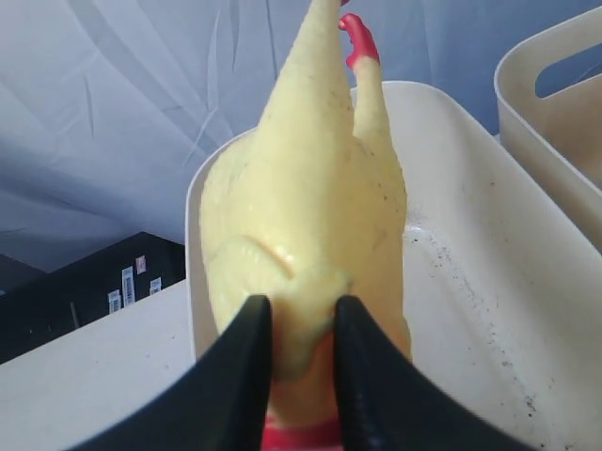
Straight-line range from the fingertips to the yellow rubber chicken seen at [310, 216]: 3.0 cm.
